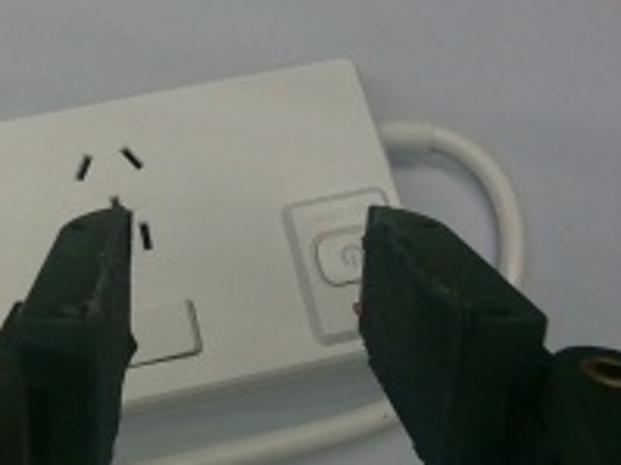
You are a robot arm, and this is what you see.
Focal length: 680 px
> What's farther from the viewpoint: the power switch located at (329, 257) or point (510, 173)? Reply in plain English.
Of the power switch located at (329, 257) and point (510, 173), the camera is farther from point (510, 173).
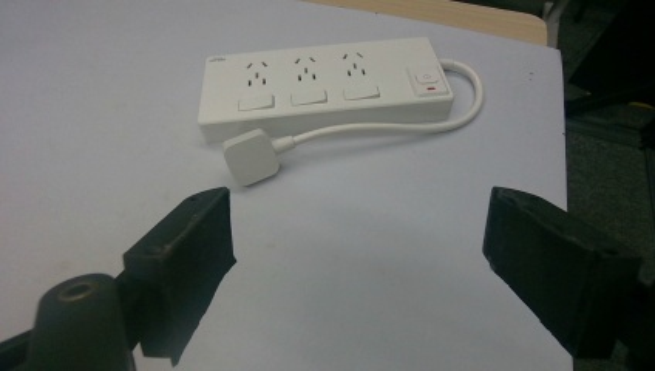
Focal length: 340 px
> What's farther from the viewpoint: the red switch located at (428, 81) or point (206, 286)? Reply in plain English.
Of the red switch located at (428, 81) and point (206, 286), the camera is farther from the red switch located at (428, 81).
